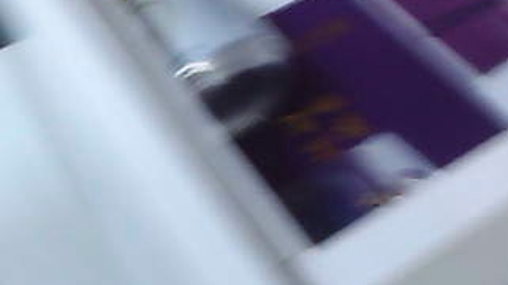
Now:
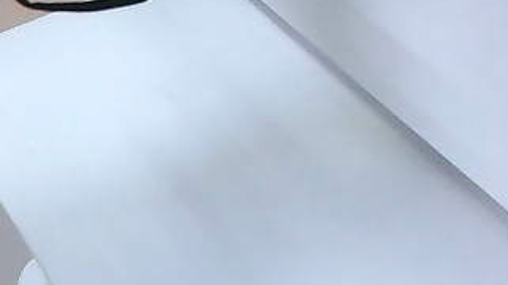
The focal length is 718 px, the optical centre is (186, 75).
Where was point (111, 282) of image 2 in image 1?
out of view
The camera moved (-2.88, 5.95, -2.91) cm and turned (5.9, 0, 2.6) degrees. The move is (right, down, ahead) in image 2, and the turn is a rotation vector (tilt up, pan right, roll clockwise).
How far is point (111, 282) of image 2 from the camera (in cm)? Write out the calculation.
Match in image 1: out of view, so can't triangulate
Depth ≈ 49.8 cm
